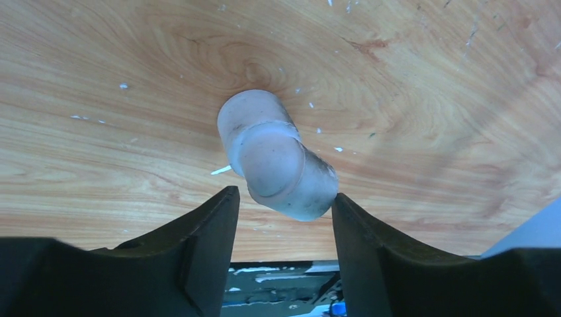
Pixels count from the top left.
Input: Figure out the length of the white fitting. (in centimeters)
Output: 7.2
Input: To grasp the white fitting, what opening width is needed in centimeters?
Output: 3.1
